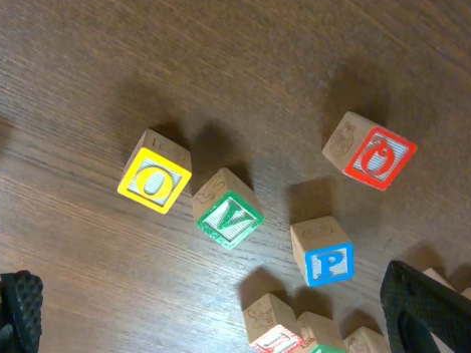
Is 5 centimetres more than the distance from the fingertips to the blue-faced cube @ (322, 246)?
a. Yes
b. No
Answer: b
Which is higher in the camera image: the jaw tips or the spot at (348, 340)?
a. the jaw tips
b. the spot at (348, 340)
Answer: a
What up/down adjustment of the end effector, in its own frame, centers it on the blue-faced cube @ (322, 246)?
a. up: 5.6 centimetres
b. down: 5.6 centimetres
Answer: b
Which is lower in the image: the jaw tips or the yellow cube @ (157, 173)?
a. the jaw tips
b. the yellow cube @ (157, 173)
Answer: a
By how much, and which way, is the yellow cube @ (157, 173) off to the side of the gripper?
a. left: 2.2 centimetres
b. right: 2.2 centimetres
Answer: a
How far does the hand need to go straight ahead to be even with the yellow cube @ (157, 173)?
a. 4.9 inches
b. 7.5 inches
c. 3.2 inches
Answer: c
